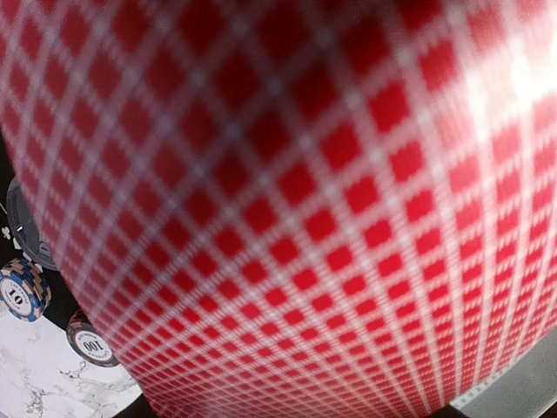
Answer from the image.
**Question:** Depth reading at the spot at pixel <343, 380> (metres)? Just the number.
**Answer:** 0.049

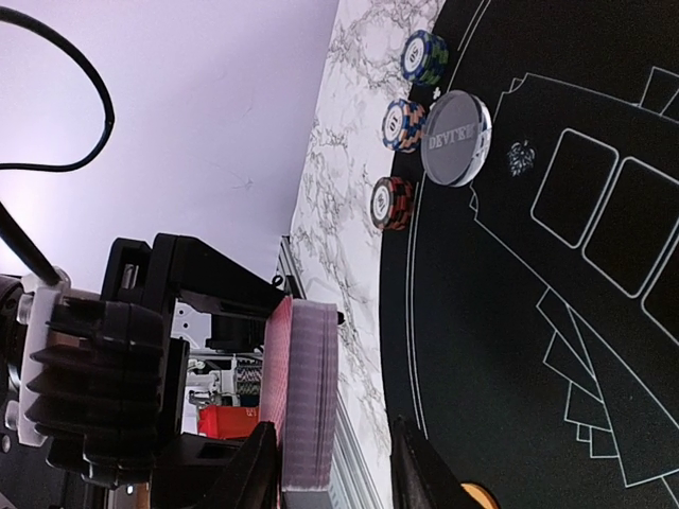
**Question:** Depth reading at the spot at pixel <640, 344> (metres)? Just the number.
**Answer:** 0.097

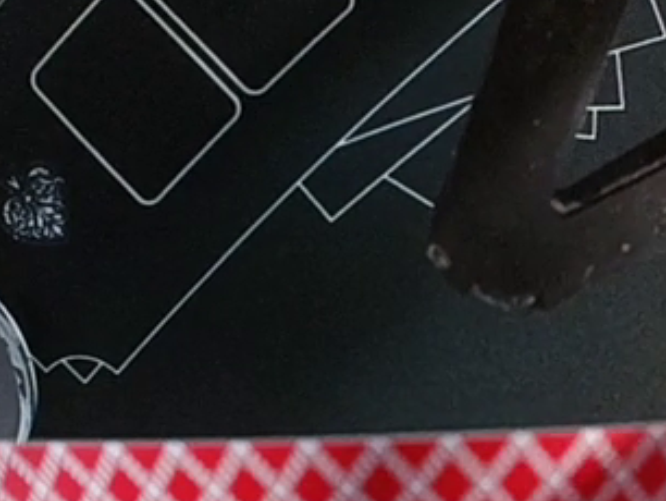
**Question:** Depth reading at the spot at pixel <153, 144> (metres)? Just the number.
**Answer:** 0.169

